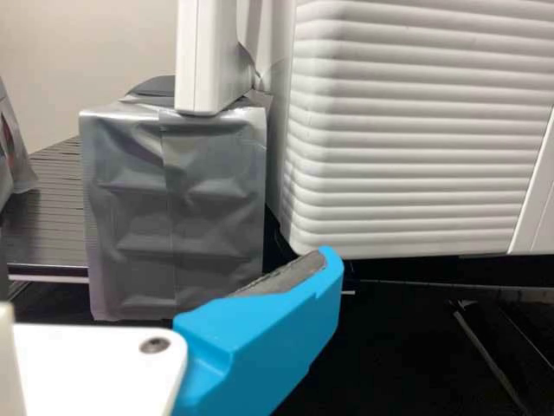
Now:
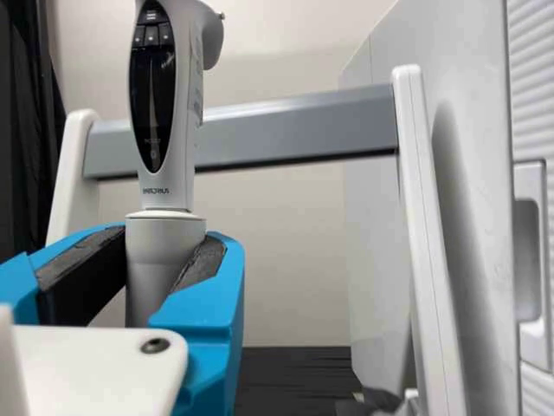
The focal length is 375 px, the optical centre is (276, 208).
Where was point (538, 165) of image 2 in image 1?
out of view
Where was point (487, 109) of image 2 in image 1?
out of view
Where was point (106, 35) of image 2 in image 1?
out of view
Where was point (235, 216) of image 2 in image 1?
out of view
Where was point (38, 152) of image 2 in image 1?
out of view
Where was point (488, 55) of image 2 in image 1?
out of view
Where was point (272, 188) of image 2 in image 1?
out of view
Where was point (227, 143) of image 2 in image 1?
out of view
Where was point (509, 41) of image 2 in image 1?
out of view
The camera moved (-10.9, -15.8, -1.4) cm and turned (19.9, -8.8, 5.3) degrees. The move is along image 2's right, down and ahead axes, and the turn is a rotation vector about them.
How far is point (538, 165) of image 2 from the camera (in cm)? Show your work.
Match in image 1: out of view, so can't triangulate
Depth ≈ 19.6 cm
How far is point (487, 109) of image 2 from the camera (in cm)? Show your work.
Match in image 1: out of view, so can't triangulate
Depth ≈ 23.3 cm
